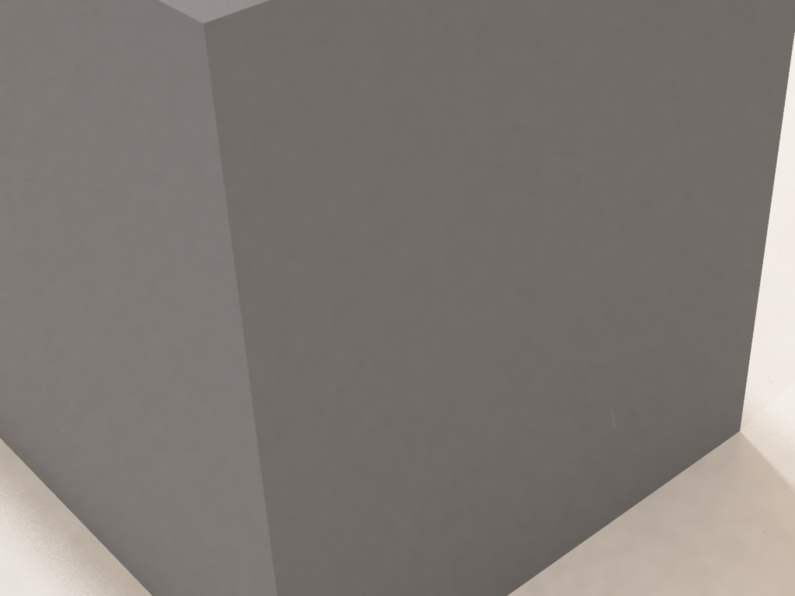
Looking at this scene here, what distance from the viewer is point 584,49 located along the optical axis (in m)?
0.342

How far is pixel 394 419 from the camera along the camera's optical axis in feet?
1.164

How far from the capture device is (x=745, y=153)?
414 mm

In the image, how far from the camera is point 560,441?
1.357ft

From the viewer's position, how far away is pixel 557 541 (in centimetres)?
43.8

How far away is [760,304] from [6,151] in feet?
1.031

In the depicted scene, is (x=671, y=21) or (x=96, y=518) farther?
(x=96, y=518)

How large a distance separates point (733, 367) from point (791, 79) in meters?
0.301

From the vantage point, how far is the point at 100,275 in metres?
0.359

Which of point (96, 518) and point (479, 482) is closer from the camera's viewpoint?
point (479, 482)

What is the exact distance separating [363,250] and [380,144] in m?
0.026

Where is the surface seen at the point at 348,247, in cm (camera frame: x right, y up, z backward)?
(-1.1, 1.2, -31.6)

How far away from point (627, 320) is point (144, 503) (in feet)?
0.505

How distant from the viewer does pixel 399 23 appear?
297 mm

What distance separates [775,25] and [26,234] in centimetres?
22.4

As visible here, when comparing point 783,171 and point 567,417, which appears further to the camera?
point 783,171

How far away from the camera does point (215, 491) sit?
35.8cm

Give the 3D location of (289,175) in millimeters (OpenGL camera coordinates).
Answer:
(-23, 26, -294)

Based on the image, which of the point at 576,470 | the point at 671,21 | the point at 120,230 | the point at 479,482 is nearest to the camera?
the point at 120,230

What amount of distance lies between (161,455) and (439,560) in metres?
0.086

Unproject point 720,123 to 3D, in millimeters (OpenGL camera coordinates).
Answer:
(94, 51, -398)

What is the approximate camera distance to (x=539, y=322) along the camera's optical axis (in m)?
0.380

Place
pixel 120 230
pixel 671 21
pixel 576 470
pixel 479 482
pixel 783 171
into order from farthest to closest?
1. pixel 783 171
2. pixel 576 470
3. pixel 479 482
4. pixel 671 21
5. pixel 120 230
